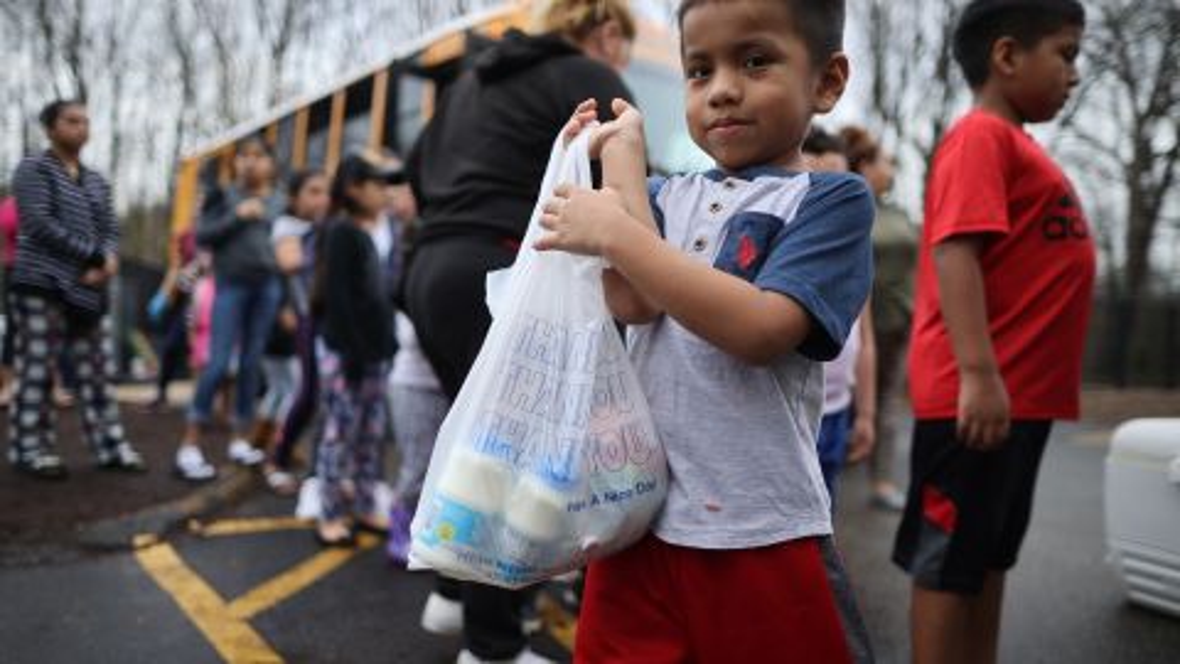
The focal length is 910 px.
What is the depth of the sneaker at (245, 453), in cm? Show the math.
Edge pixels: (228, 443), (262, 461)
Physical size parallel to the image plane ≈ 23.1 cm
Size in the image = √((262 - 228)² + (461 - 443)²) = 38 px
Depth = focal length × physical size / size in the image = 910 × 23.1 / 38 = 553.2 cm
